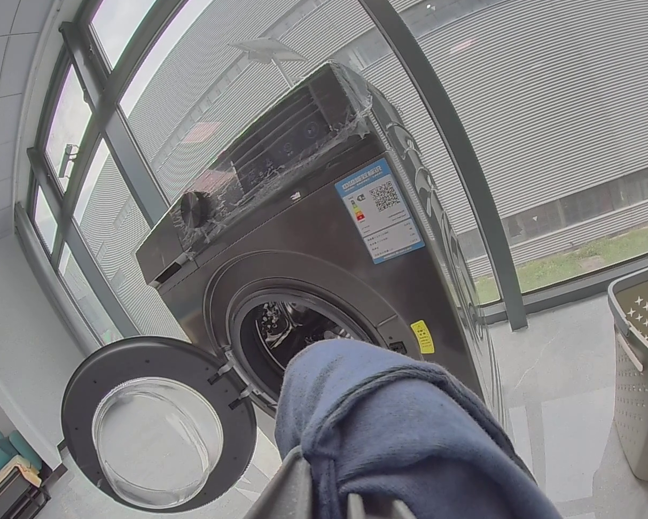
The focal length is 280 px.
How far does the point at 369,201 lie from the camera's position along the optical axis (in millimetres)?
318

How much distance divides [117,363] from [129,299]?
2.227 m

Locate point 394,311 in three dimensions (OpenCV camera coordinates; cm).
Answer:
(9.5, 6.8, 36.0)

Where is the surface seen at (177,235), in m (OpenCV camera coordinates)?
(-0.264, -0.049, 0.470)

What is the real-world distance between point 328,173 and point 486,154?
2.782 ft

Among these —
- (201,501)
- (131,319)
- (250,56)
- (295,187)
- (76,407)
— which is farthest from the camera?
(131,319)

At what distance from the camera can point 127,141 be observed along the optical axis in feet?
4.711

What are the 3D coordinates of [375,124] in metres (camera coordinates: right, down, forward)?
(0.056, -0.150, 0.294)

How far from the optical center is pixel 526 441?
494mm

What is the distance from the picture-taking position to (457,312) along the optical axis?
325 mm

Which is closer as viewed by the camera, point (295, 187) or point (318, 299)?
point (295, 187)

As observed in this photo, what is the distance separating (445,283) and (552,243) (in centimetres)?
91.7

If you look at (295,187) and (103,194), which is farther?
(103,194)

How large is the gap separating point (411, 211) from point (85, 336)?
408.8cm

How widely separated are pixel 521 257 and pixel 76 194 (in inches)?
123.64

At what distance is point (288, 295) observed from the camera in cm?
42.6

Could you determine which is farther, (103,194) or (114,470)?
(103,194)

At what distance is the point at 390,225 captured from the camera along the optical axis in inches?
12.50

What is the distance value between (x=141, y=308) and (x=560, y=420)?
2794 millimetres

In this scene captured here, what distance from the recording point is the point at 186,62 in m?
1.180

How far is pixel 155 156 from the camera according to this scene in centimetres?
147.0

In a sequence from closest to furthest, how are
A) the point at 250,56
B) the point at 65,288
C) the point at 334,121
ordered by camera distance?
1. the point at 334,121
2. the point at 250,56
3. the point at 65,288

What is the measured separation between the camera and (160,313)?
205.2cm
